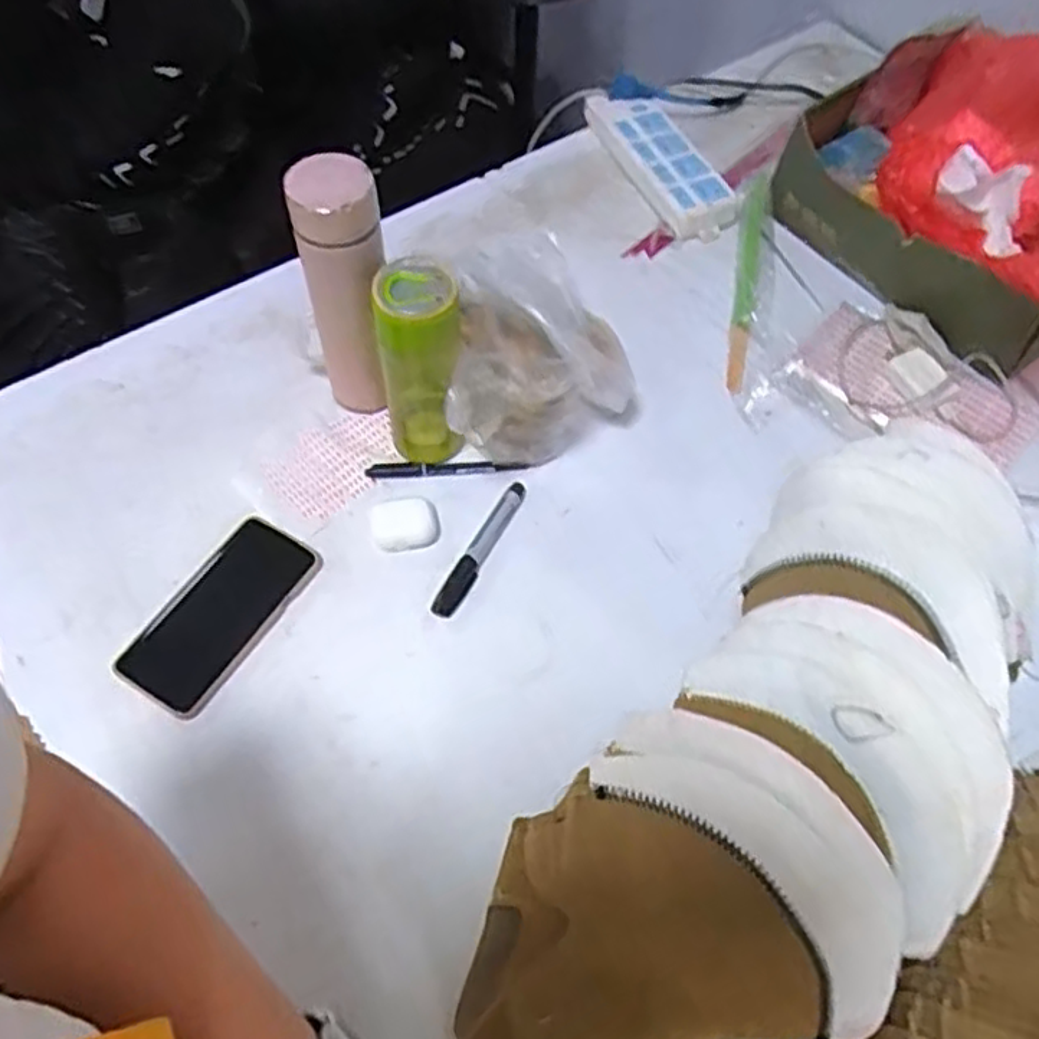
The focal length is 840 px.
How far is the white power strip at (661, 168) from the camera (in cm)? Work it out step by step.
Edge pixels: (599, 97), (713, 237)
Actual size across the view ≈ 20.4 cm
Size in pixels = √((713 − 599)² + (237 − 97)²) = 181 px
Distance = focal length × actual size ÷ size in pixels = 840 × 20.4 ÷ 181 = 94.7 cm
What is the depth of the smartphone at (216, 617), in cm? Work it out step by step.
Edge pixels: (285, 533), (147, 696)
Actual size across the view ≈ 16.9 cm
Size in pixels = √((285 − 147)² + (696 − 533)²) = 214 px
Distance = focal length × actual size ÷ size in pixels = 840 × 16.9 ÷ 214 = 66.3 cm
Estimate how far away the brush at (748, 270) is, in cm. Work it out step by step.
Edge pixels: (762, 173), (729, 392)
Actual size across the view ≈ 23.3 cm
Size in pixels = √((762 − 729)² + (392 − 173)²) = 221 px
Distance = focal length × actual size ÷ size in pixels = 840 × 23.3 ÷ 221 = 88.6 cm
